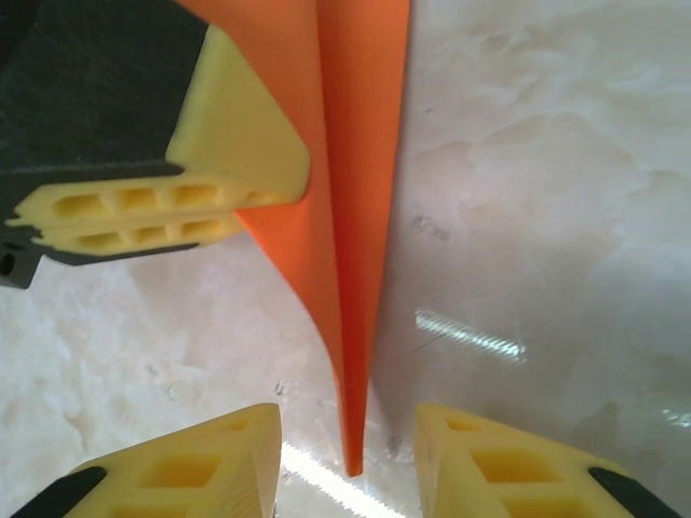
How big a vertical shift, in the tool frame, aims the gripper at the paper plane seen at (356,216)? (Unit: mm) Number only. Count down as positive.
-23
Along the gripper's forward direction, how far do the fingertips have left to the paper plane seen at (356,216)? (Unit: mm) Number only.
70
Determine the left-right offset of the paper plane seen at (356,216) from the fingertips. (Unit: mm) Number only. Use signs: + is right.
+3
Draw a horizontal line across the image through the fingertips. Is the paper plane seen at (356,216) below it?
no
